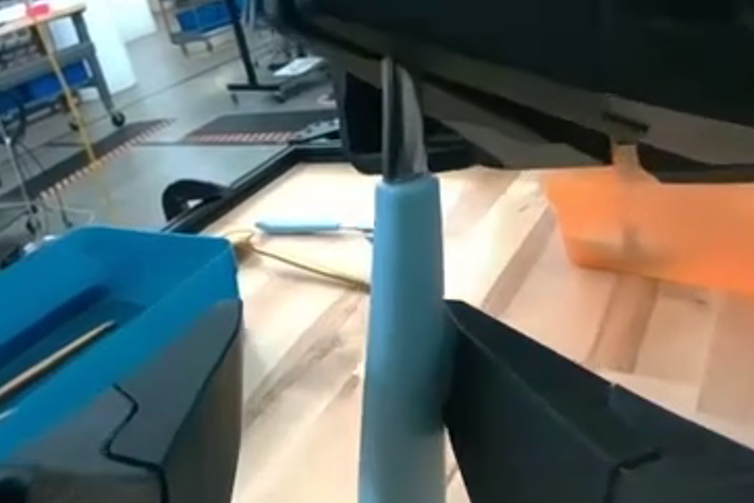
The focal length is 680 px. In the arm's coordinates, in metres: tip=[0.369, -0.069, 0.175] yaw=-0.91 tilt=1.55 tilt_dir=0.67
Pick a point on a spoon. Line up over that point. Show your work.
Spoon: pixel (310, 267)
Going straight down, the gripper lands: below the image
Error right in the image ≈ -0.025 m
Error up in the image ≈ 0.399 m
Image right, in the arm's axes = (cos(yaw), sin(yaw)) = (cos(-0.91), sin(-0.91)) = (0.614, -0.790)
Image up, in the arm's axes = (-sin(yaw), cos(yaw)) = (0.790, 0.614)
Move = error right × image right + error up × image up = -0.025 × (0.614, -0.790) + 0.399 × (0.790, 0.614) = (0.300, 0.265) m
New position = tip + move = (0.369, -0.069) + (0.300, 0.265) = (0.669, 0.196) m
Distance to move = √(0.300² + 0.265²) = 0.400 m
Already lined up (within 0.02 m)? 0.400 ≥ 0.02, so no
